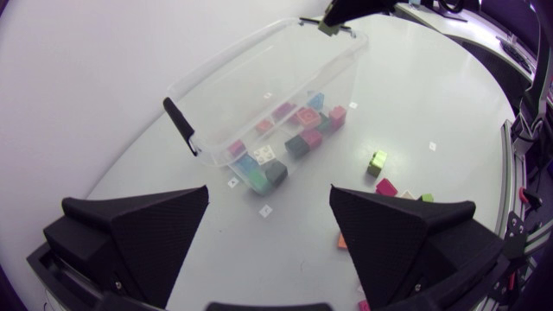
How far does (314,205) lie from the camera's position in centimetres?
29.0

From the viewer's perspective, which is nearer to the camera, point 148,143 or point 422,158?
point 422,158

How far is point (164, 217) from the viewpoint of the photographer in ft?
0.202

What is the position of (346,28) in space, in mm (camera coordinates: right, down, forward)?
(122, -176, 252)

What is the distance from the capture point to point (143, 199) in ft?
0.199

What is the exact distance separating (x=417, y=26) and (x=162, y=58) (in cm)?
104.7

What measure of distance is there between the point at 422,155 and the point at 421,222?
13.48 inches

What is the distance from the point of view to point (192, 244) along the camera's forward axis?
290 millimetres

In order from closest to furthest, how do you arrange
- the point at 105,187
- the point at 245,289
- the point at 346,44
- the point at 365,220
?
the point at 365,220 → the point at 245,289 → the point at 346,44 → the point at 105,187

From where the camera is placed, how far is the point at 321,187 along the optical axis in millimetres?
304

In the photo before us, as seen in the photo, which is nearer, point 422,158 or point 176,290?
point 176,290

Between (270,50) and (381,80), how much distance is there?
291 mm

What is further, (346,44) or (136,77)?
(136,77)

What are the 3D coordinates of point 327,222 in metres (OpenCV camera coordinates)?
(0.088, 0.123, 0.268)

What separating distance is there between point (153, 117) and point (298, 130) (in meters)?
0.504

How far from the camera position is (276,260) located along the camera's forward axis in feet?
0.819

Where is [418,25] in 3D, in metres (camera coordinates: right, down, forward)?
(0.702, -0.540, 0.590)

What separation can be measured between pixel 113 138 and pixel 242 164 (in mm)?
514

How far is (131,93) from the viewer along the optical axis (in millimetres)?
460

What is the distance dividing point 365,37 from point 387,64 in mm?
306

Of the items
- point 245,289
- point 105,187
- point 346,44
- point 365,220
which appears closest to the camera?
point 365,220

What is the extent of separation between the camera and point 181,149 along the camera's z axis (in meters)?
0.436

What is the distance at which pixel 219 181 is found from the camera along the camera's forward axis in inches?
14.08
